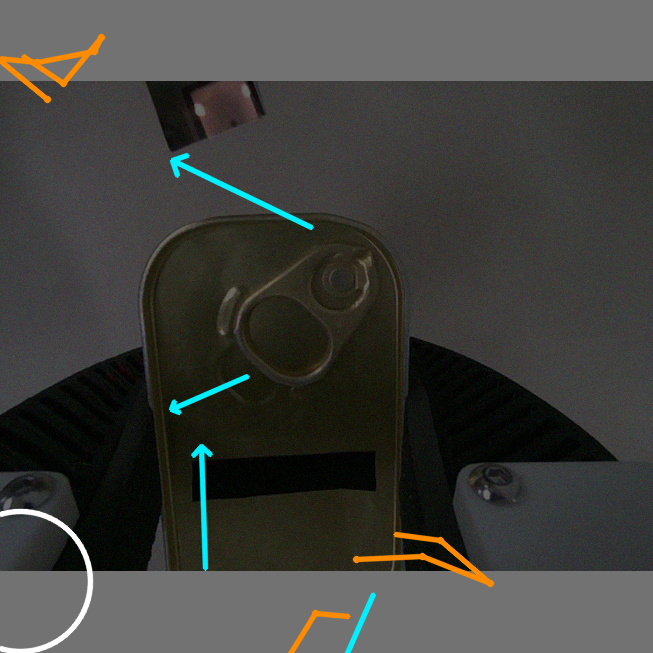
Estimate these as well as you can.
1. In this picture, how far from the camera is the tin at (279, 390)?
9.3 cm
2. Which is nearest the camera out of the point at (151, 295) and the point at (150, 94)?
the point at (151, 295)
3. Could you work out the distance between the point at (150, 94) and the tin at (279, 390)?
23.0 cm
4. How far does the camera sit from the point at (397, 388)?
9.4 cm
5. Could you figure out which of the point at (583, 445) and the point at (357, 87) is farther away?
the point at (357, 87)
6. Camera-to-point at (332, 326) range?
9.1 cm
